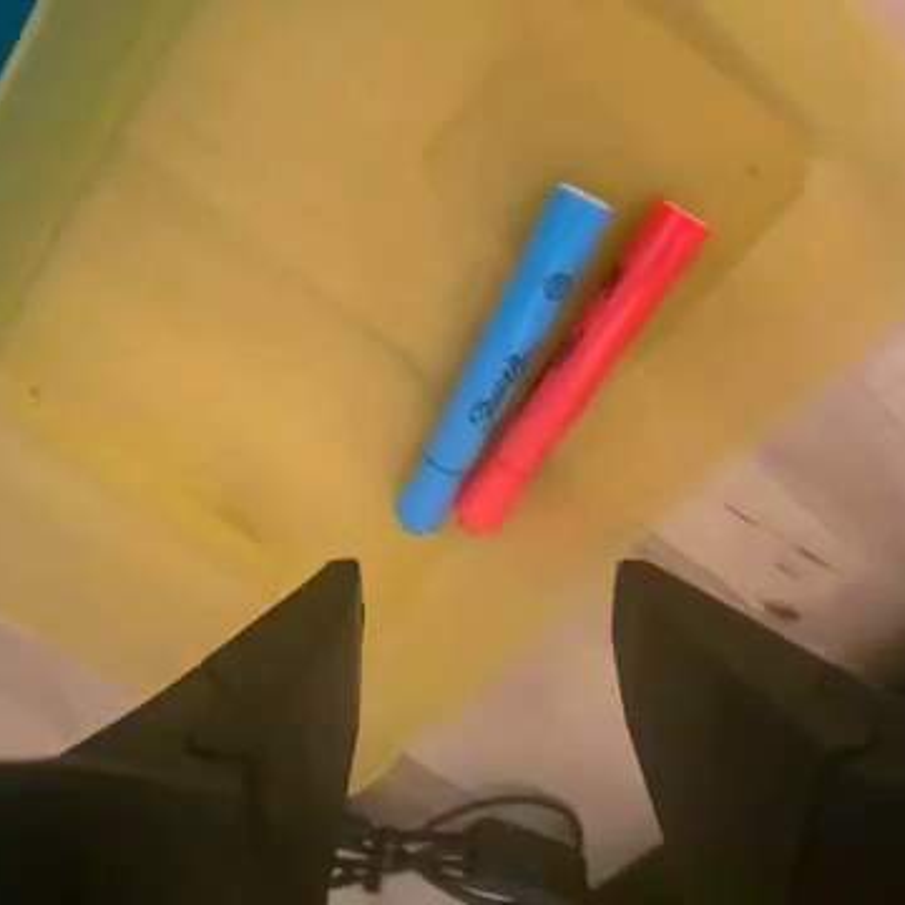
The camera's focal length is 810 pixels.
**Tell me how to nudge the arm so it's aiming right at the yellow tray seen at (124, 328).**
10.6 centimetres to the left, then 0.3 centimetres up

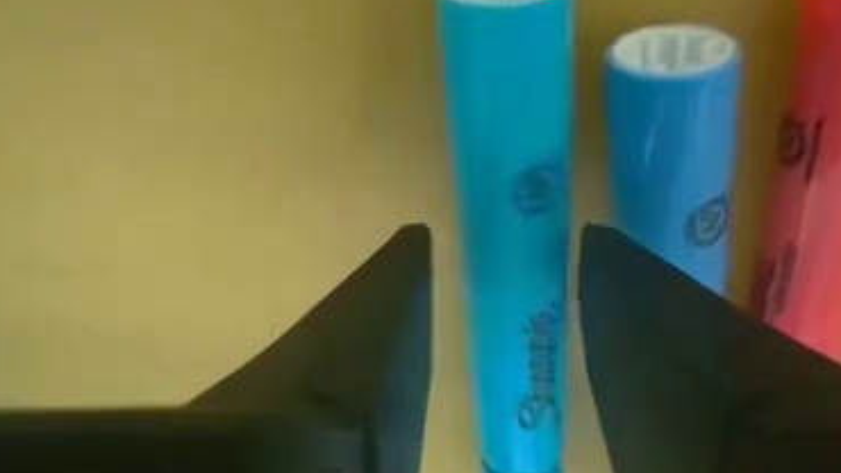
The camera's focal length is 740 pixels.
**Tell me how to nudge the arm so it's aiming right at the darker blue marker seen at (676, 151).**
2.3 centimetres to the right, then 1.8 centimetres up

